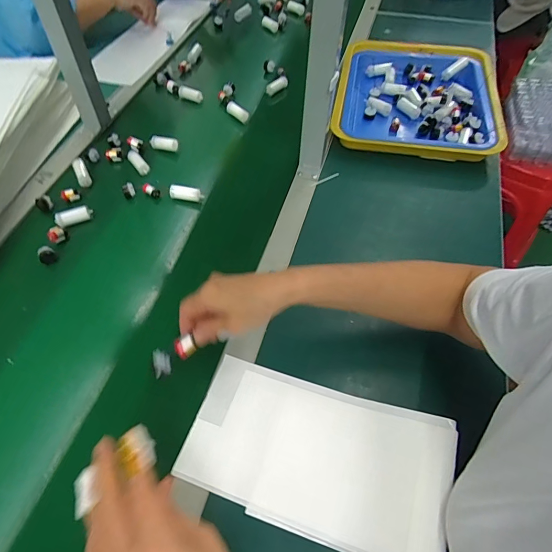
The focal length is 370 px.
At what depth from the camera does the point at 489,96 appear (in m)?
0.752

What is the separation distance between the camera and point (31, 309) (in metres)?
0.501

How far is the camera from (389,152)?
0.695m

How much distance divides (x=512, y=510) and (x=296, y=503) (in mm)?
190

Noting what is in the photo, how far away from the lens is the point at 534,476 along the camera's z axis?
9.95 inches

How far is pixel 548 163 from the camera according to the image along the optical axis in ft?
3.654

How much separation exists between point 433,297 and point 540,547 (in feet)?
0.750

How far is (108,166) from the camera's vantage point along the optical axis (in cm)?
69.7

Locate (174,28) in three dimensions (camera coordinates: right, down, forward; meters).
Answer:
(-0.272, -0.645, 1.045)

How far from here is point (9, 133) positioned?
2.195ft

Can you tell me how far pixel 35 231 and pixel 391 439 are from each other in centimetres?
60.9

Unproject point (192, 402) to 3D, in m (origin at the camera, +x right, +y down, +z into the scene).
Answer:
(-0.117, 0.176, 0.493)

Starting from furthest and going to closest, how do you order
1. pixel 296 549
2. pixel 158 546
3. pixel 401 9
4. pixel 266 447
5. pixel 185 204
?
pixel 401 9 > pixel 185 204 > pixel 266 447 > pixel 296 549 > pixel 158 546

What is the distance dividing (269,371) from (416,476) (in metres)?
0.191

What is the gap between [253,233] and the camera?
0.876 meters

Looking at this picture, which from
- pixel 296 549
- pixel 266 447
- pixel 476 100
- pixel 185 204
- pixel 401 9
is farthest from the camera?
pixel 401 9

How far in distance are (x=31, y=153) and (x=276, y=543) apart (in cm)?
76.6

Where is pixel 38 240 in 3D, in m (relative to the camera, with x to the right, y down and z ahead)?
(-0.377, -0.053, 0.579)

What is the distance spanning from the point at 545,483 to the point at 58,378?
493mm

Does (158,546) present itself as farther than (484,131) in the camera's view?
No

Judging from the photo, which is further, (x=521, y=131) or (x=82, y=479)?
(x=521, y=131)

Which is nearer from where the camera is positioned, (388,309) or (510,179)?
(388,309)

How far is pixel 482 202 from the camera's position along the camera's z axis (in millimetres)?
625
